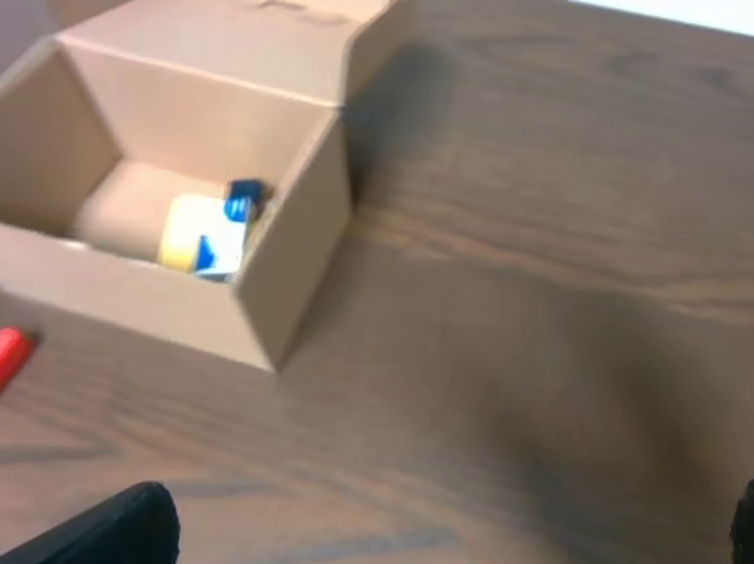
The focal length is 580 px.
| Wrist image vertical direction from the tool axis for the box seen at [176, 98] | Up. |
| end effector lateral offset to the box | 179 millimetres to the left. |
